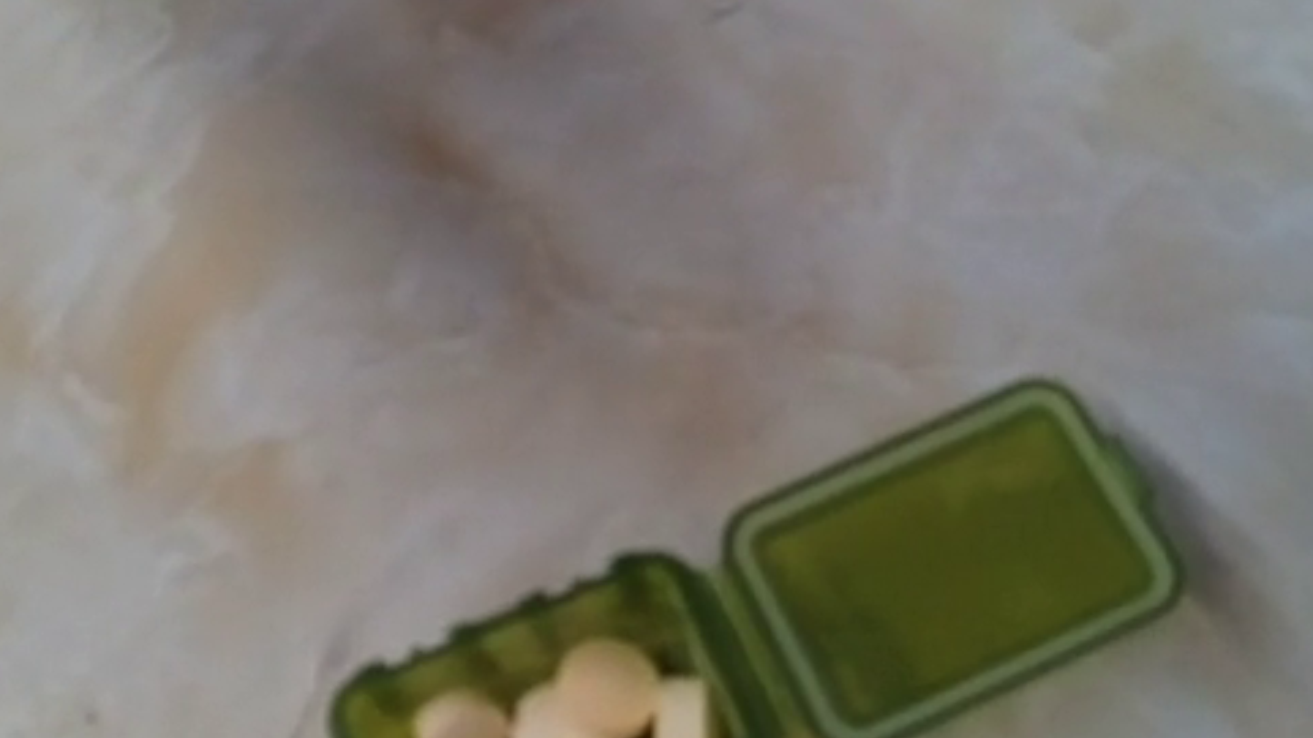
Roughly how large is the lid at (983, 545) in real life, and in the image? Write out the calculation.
Physical size ≈ 4.1 cm
Edges: (768, 650), (1133, 473)
Size in pixels = √((1133 − 768)² + (650 − 473)²) = 406 px
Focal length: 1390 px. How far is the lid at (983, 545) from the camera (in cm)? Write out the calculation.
Distance = focal length × physical size / size in pixels = 1390 × 4.1 / 406 = 14.0 cm
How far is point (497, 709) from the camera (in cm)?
14.7
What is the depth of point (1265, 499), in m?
0.149
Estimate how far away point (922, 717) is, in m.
0.128
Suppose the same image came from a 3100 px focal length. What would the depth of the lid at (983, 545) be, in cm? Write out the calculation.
Distance = focal length × physical size / size in pixels = 3100 × 4.1 / 406 = 31.3 cm
